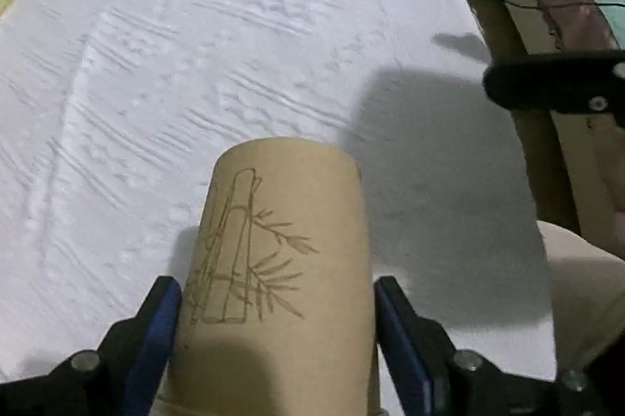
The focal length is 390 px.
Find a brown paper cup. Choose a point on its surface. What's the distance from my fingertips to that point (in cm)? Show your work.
Where the fingertips would meet: at (272, 284), depth ≈ 13.1 cm
Brown paper cup: at (285, 284), depth ≈ 9.2 cm
Ahead = object depth - fingertip depth = 9.2 - 13.1 = -3.9 cm
Right of the fingertips ≈ 0.3 cm
Down from the fingertips ≈ -1.0 cm
Straight-line distance = sqrt(ahead^2 + right^2 + down^2) = sqrt((-3.9)^2 + 0.3^2 + (-1.0)^2) = 4.0 cm
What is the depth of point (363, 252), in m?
0.109
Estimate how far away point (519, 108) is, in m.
0.106
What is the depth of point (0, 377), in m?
0.162
